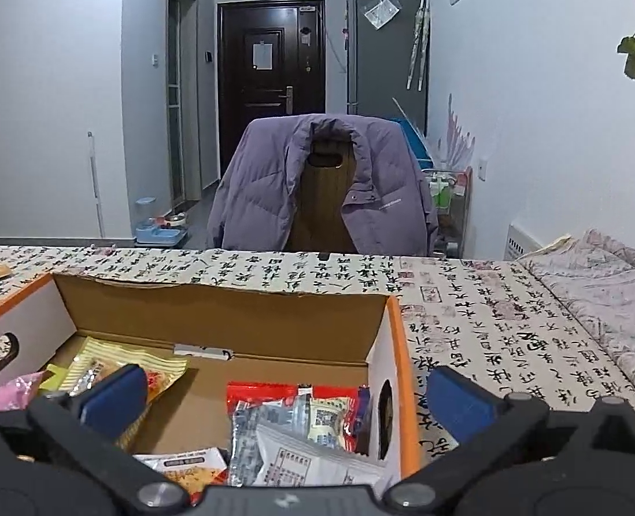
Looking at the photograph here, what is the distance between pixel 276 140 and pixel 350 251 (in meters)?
0.366

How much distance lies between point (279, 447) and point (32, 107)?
10.374 ft

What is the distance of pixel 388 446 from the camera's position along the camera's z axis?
0.747ft

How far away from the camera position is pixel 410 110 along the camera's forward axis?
2.862 metres

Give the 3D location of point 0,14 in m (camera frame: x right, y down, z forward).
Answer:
(-2.273, -1.822, 2.124)

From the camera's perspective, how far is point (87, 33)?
224.8 cm

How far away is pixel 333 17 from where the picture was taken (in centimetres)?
415.6

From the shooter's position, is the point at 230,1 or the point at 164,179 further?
the point at 230,1

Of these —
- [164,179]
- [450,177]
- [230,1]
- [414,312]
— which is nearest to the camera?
[414,312]

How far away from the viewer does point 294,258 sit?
61.5 cm

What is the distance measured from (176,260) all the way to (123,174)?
2320 mm

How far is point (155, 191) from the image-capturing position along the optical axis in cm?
313.5

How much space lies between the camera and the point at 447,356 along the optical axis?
386mm

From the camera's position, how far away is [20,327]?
31.4 centimetres

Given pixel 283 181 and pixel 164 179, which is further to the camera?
pixel 164 179

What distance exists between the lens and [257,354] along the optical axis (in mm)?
375

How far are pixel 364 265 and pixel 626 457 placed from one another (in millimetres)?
548

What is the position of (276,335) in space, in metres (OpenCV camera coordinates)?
(-0.035, 0.066, 0.365)

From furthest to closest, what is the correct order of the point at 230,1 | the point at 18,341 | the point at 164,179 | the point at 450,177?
the point at 230,1, the point at 164,179, the point at 450,177, the point at 18,341

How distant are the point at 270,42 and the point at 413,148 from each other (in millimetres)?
2869

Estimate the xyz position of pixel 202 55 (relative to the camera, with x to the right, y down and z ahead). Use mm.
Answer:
(-1146, -2079, 3942)

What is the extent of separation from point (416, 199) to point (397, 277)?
62.8 centimetres
